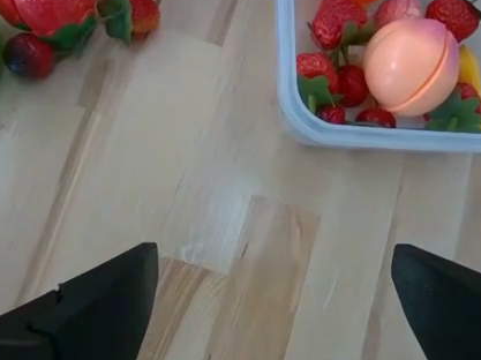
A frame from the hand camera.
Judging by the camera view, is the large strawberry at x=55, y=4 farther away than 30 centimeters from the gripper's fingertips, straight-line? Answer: Nope.
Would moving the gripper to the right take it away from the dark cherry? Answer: Yep.
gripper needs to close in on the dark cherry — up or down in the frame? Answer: Up.
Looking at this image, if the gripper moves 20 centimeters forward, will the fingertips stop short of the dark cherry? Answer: Nope.
